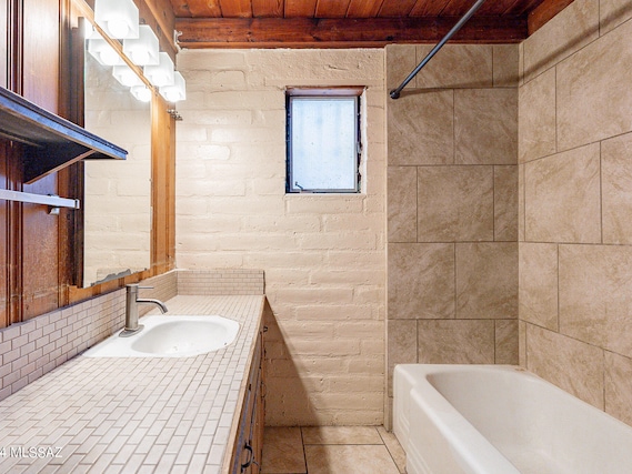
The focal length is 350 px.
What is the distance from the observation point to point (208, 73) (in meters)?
2.21

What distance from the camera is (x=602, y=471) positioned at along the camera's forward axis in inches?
56.5

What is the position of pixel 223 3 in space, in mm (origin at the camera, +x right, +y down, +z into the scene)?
(-540, -1370, 2055)

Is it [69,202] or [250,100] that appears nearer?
[69,202]

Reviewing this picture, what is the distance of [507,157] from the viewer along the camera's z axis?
2.12m

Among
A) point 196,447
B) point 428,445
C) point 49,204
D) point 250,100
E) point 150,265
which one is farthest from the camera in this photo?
point 250,100

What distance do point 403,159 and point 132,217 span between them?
1523 mm

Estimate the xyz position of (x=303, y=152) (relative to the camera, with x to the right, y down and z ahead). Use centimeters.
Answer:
(-8, -57, 236)

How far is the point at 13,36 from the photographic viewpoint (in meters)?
0.91

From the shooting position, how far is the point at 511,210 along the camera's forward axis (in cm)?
212

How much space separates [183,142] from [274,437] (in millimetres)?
1911

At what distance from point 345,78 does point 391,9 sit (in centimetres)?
46

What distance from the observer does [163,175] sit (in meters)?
2.03

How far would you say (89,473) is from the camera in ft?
1.95

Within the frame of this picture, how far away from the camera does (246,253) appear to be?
2224mm

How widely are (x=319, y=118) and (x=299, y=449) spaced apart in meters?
2.07

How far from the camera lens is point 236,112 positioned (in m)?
2.22

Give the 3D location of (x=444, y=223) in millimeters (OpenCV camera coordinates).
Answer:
(791, -82, 2125)

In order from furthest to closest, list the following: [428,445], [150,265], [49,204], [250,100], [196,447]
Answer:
[250,100]
[150,265]
[428,445]
[49,204]
[196,447]

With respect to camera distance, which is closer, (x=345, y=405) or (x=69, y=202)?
(x=69, y=202)

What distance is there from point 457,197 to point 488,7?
3.76ft

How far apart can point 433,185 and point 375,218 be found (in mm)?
401

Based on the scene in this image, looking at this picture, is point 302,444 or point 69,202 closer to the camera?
point 69,202
